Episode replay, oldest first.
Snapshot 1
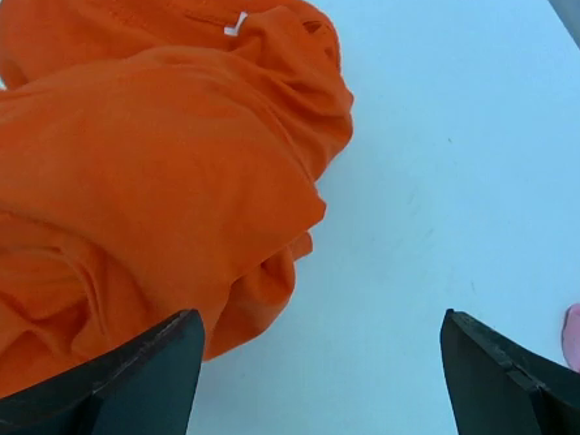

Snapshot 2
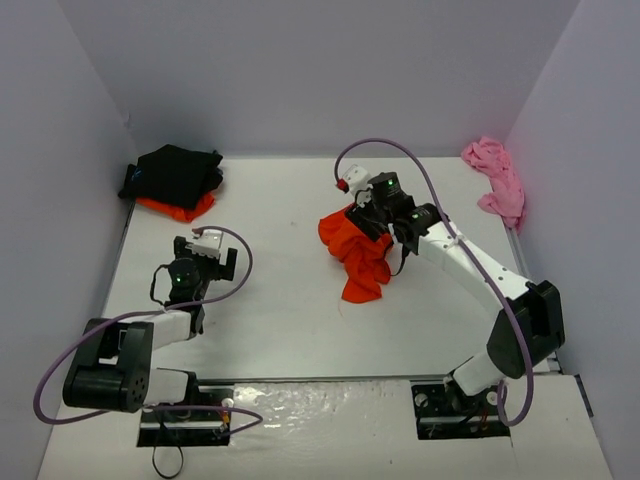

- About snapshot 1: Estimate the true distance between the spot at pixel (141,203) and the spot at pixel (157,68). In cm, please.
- Around 6.2 centimetres.
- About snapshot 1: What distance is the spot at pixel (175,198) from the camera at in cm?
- Around 20.5 centimetres.
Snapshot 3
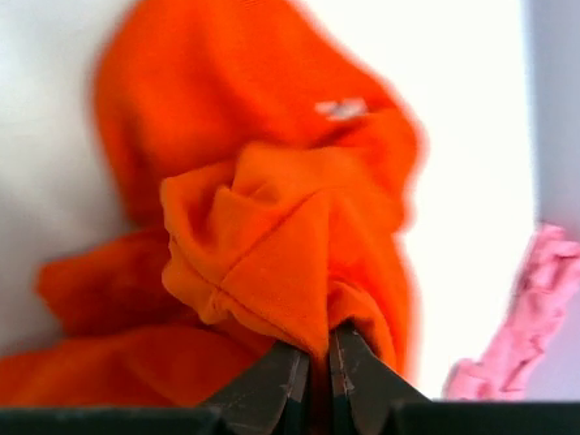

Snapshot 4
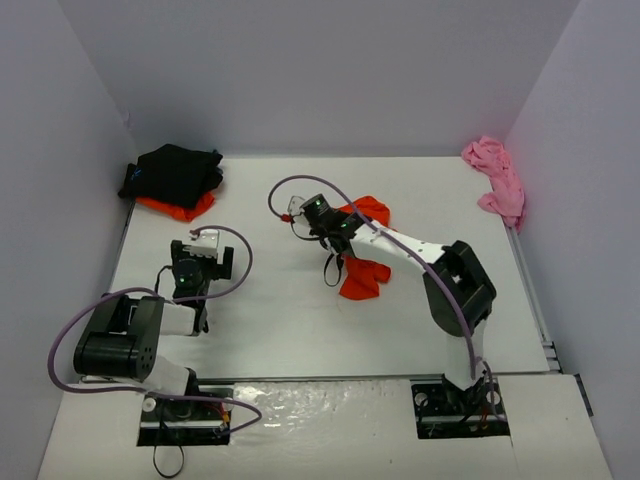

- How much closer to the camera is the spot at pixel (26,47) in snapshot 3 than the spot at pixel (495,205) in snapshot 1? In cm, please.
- 25.4 centimetres.
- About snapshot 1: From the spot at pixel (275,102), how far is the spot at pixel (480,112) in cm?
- Around 20.7 centimetres.
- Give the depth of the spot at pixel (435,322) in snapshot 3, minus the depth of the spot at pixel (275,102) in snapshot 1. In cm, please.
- 18.0 centimetres.
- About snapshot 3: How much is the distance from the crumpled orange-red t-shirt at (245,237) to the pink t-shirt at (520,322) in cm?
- Around 55.9 centimetres.
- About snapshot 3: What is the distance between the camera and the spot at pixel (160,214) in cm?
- Around 21.1 centimetres.
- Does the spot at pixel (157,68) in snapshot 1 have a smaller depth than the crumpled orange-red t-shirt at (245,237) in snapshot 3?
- No.
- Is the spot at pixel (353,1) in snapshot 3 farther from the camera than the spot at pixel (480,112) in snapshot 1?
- No.
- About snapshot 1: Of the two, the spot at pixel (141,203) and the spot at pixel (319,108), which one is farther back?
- The spot at pixel (319,108).
